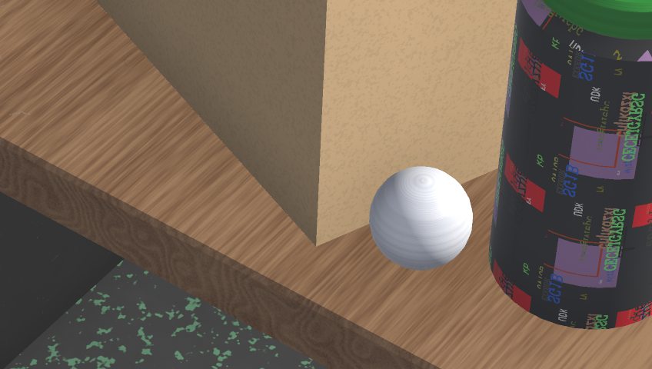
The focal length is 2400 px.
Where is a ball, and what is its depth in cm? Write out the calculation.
Pixel: (420, 217)
Edges: (384, 182), (456, 254)
Apparent size = √((456 − 384)² + (254 − 182)²) = 102 px
Actual size ≈ 3.7 cm
Distance = focal length × actual size / apparent size = 2400 × 3.7 / 102 = 87.1 cm
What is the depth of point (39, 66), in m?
0.960
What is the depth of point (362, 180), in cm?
88.2
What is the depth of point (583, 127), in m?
0.793
